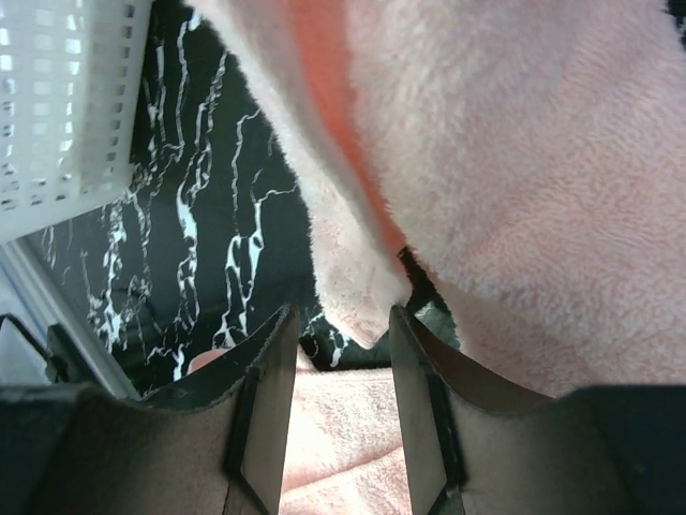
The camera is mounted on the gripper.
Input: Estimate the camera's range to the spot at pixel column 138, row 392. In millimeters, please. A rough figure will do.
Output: 341 mm
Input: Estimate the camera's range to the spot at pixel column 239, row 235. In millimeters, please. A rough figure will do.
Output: 224 mm
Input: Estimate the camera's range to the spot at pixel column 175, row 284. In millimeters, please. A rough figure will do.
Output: 274 mm
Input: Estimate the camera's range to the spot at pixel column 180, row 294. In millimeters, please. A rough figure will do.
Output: 272 mm
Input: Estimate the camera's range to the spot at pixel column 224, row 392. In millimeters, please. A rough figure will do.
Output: 76 mm
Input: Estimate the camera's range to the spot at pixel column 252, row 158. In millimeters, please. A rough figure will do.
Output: 208 mm
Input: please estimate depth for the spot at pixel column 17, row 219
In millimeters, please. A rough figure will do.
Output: 224 mm
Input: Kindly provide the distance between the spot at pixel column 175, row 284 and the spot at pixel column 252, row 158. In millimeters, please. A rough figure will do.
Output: 115 mm
